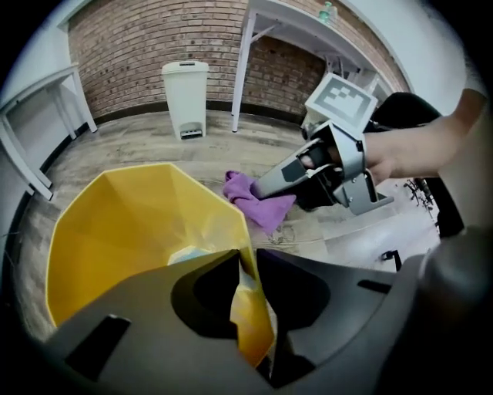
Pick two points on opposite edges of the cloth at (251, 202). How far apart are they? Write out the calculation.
Real span ≈ 9.3 cm
Edge pixels: (222, 190), (285, 216)
Span in pixels = √((285 - 222)² + (216 - 190)²) = 68 px
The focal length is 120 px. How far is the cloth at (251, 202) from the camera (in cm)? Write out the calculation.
Depth = focal length · real span / span in pixels = 120 · 9.3 / 68 = 16.4 cm
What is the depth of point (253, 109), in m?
0.99
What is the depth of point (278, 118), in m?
1.08
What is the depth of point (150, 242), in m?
0.14
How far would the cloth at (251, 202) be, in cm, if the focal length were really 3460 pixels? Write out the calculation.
Depth = focal length · real span / span in pixels = 3460 · 9.3 / 68 = 473.2 cm
